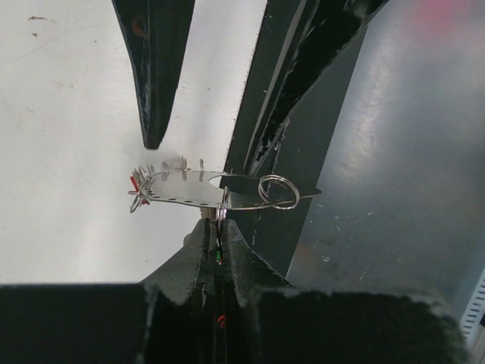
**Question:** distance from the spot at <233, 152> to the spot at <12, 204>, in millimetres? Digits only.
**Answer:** 266

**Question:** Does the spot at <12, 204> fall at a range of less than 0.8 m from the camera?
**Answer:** Yes.

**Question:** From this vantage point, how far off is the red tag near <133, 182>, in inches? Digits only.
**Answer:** 15.1

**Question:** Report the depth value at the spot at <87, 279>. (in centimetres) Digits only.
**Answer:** 40.2

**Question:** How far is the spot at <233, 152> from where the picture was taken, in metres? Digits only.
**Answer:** 0.409

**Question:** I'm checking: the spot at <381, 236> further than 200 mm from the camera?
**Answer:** Yes.

